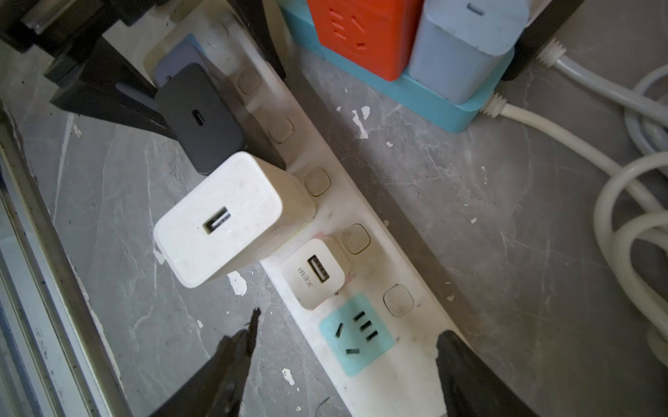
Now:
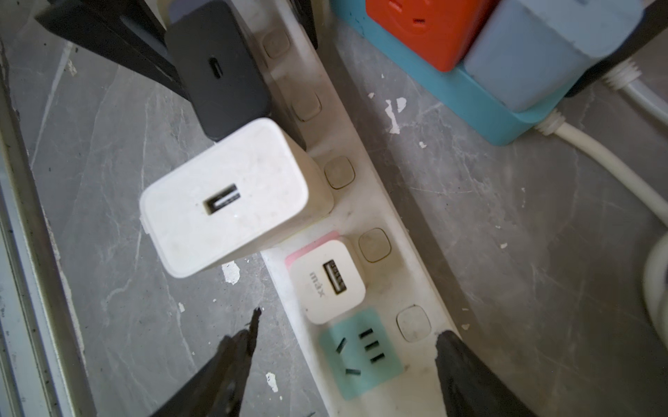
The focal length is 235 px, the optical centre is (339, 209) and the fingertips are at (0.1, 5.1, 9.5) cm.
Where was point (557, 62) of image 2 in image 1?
[472, 63]
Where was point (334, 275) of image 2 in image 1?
[318, 267]
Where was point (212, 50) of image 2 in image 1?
[193, 104]
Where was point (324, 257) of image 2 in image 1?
[307, 254]
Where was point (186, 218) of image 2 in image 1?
[191, 240]
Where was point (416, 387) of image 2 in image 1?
[408, 354]
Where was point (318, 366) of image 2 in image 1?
[321, 352]
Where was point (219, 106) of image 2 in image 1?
[204, 147]
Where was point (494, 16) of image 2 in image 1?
[418, 33]
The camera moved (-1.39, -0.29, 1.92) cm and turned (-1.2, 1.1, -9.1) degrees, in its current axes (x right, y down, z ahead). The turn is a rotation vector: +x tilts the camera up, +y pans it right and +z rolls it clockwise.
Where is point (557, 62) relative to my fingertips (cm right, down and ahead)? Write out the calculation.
In image 1: (472, 63)
Lens distortion: small
Without the rotation = (472, 63) rotated by (1.2, -1.1, 9.1) degrees = (489, 81)
Parallax in x = 489 − 557 = -68 px
Pixels from centre = 489 − 339 = 150 px
Depth = (focal length × move right − pixels from centre × move ahead) ÷ parallax = (235 × (-1.39) − 150 × 1.92) ÷ (-68) = (-326.65 − 288) ÷ (-68) = -614.65 ÷ (-68) = 9.0 cm
Right of the camera ≈ 8.4 cm
Down from the camera ≈ -5.3 cm
Offset = (right, down, depth) − fingertips = (8.4, -5.3, 9.0) − (0.1, 5.1, 9.5) = (8.3, -10.4, -0.5) cm
Between the fingers? no
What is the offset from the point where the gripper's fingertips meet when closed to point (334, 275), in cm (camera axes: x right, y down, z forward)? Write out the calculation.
In image 1: (318, 267)
Lens distortion: small
Without the rotation = (318, 267) rotated by (1.2, -1.1, 9.1) degrees = (305, 258)
Parallax in x = 305 − 334 = -29 px
Pixels from centre = 305 − 339 = -34 px
Depth = (focal length × move right − pixels from centre × move ahead) ÷ parallax = (235 × (-1.39) − (-34) × 1.92) ÷ (-29) = (-326.65 − (-65.28)) ÷ (-29) = -261.37 ÷ (-29) = 9.0 cm
Right of the camera ≈ -0.2 cm
Down from the camera ≈ 2.3 cm
Offset = (right, down, depth) − fingertips = (-0.2, 2.3, 9.0) − (0.1, 5.1, 9.5) = (-0.3, -2.8, -0.5) cm
Between the fingers? no
